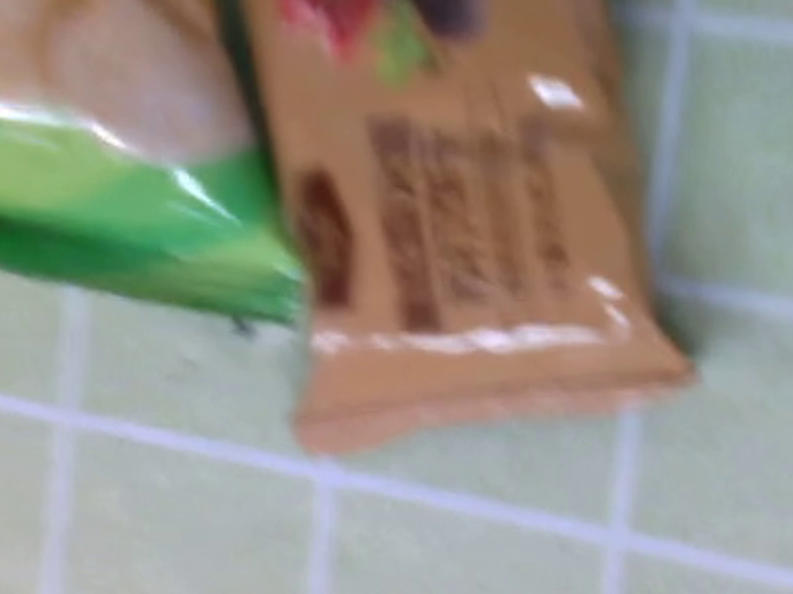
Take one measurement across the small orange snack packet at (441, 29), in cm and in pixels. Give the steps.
True span ~ 5.3 cm
Opposite edges: (258, 57), (604, 5)
Span in the image = sqrt((604 - 258)**2 + (57 - 5)**2) = 350 px
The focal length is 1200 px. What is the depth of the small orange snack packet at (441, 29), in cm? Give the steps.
Depth = focal length * true span / span in the image = 1200 * 5.3 / 350 = 18.2 cm
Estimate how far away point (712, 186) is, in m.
0.186
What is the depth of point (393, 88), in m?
0.179
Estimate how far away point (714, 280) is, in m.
0.186
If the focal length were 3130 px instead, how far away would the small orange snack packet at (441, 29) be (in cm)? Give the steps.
Depth = focal length * true span / span in the image = 3130 * 5.3 / 350 = 47.4 cm
